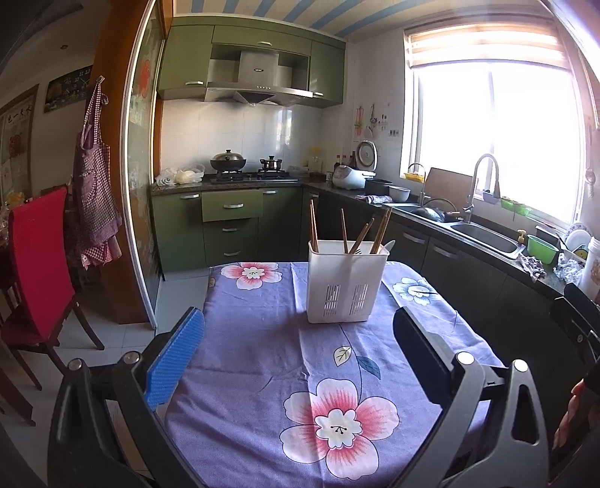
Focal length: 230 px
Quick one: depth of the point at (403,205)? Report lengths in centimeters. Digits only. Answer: 132.6
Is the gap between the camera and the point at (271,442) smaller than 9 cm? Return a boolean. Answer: false
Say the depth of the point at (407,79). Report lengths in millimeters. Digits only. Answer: 1356
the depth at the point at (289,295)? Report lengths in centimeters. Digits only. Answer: 53.3
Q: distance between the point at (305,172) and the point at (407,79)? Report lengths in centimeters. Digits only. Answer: 145.3
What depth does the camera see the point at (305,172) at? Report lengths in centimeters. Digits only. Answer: 243.6
